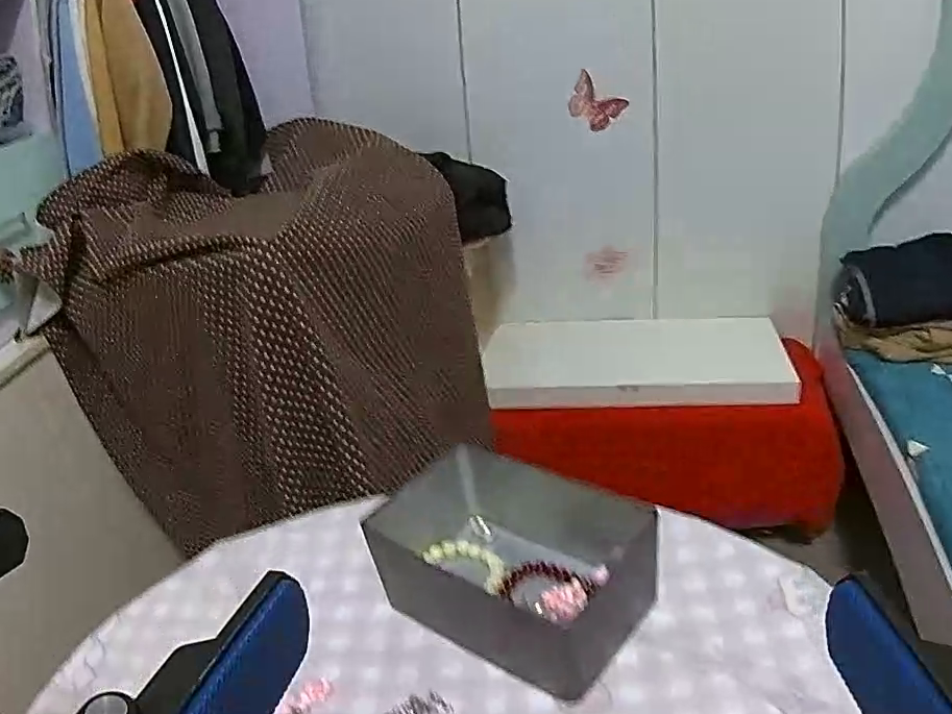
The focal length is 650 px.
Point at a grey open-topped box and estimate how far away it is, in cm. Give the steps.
Location: (541, 516)
Endpoints: (464, 647), (553, 475)
Size in the image = sqrt((553 - 464)**2 + (647 - 475)**2) = 194 px
Actual size ~ 11.3 cm
Distance = focal length * actual size / size in the image = 650 * 11.3 / 194 = 37.9 cm
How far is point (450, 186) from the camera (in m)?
1.095
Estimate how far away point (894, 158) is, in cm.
118.8
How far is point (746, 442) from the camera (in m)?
1.196
